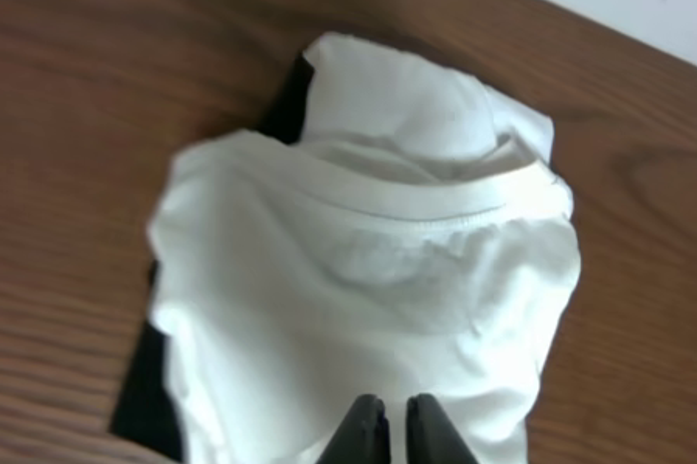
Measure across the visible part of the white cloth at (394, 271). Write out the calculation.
Physical span: about 19.5 cm
Opposite edges: (153, 252), (573, 286)
Span in the image = sqrt((573 - 153)^2 + (286 - 252)^2) = 421 px
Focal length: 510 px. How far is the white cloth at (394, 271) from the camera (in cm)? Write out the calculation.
Depth = focal length * physical span / span in the image = 510 * 19.5 / 421 = 23.6 cm
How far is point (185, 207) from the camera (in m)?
0.21
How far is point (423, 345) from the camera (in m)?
0.23
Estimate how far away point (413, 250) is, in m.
0.24
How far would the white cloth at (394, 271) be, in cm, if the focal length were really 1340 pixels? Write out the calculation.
Depth = focal length * physical span / span in the image = 1340 * 19.5 / 421 = 62.1 cm
